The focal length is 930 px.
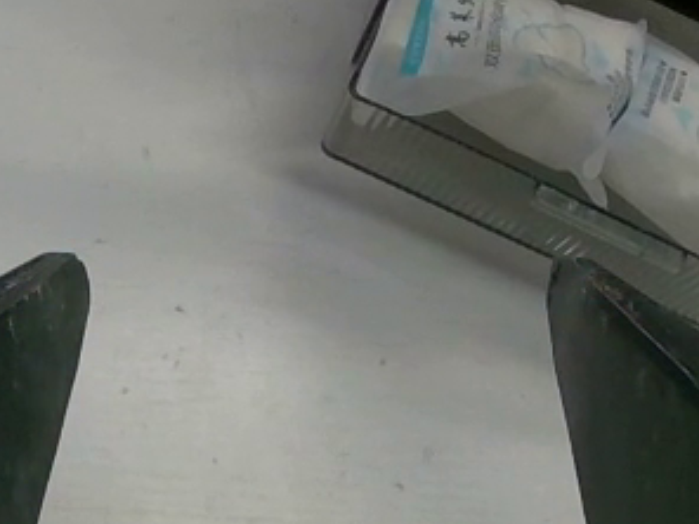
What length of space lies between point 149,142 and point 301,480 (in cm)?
17.3

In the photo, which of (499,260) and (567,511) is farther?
(499,260)

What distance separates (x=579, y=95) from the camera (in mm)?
390

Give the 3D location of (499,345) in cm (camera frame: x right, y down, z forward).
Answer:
(7.2, 3.9, 45.0)

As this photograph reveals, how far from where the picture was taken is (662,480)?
9.9 centimetres

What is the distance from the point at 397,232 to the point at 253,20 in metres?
0.142

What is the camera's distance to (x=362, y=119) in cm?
39.4

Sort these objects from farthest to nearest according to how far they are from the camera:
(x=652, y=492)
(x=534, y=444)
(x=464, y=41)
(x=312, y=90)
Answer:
(x=312, y=90) → (x=534, y=444) → (x=464, y=41) → (x=652, y=492)

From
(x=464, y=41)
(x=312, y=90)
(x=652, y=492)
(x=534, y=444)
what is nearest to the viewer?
(x=652, y=492)

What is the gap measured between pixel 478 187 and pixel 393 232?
62mm

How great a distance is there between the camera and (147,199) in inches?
17.03

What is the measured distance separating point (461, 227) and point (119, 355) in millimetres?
182

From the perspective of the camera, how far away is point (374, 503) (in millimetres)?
402

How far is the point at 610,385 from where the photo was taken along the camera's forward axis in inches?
4.62

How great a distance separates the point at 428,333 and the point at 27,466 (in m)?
0.324

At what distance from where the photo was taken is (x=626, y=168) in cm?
39.4

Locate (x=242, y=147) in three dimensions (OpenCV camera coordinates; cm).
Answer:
(-5.3, -5.7, 45.8)

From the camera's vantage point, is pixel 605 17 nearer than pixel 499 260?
Yes

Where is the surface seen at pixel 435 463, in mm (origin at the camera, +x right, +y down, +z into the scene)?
(38, 88, 417)

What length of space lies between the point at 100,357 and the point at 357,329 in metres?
0.116

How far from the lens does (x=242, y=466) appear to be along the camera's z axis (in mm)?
394

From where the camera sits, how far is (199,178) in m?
0.444

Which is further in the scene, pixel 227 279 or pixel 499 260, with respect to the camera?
pixel 499 260
